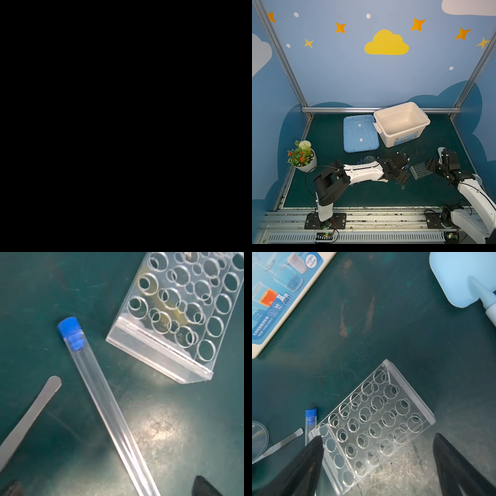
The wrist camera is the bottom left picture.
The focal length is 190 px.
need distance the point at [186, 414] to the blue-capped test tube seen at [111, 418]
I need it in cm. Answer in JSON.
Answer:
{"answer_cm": 6.5}
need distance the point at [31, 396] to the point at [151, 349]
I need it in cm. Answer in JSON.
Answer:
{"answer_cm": 9.8}
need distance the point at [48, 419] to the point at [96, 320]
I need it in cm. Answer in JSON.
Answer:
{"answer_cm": 8.0}
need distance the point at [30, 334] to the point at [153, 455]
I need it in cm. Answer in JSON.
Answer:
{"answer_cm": 13.0}
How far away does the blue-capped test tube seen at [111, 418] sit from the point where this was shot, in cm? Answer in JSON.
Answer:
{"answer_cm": 15.0}
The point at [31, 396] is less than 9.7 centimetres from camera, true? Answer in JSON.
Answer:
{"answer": false}
